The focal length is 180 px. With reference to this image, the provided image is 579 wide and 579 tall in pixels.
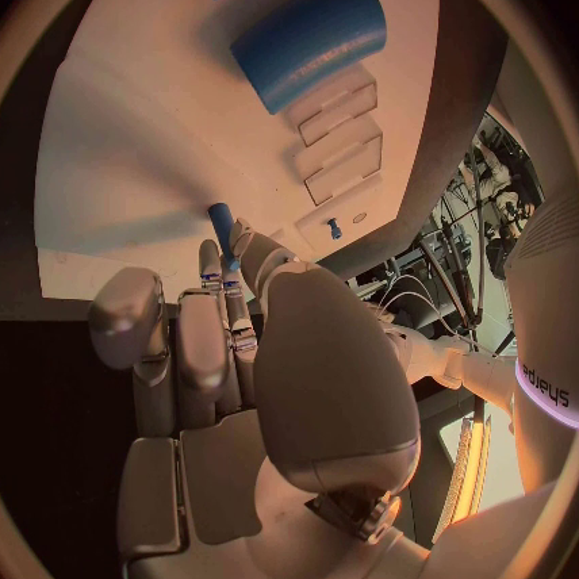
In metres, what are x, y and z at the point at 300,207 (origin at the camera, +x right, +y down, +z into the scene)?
(0.013, -0.071, 0.192)

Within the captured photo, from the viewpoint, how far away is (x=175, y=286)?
0.717 ft

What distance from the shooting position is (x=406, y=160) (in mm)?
173

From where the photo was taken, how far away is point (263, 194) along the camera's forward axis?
152 mm

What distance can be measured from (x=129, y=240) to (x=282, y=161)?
0.137m

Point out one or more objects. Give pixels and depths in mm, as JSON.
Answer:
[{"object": "board", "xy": [129, 180], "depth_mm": 77}]

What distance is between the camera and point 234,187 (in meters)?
0.130

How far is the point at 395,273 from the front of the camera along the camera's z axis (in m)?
1.232

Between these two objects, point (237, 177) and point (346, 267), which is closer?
point (237, 177)

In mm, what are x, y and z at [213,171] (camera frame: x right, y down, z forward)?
(-51, -66, 109)

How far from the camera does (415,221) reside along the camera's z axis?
1.268 feet

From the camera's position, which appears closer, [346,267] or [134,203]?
[134,203]

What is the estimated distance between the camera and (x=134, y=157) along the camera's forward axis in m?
0.070

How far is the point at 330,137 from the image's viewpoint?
0.354ft

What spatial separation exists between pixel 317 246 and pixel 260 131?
0.656 ft

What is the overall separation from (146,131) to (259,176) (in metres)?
0.085

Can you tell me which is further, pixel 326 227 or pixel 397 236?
pixel 397 236
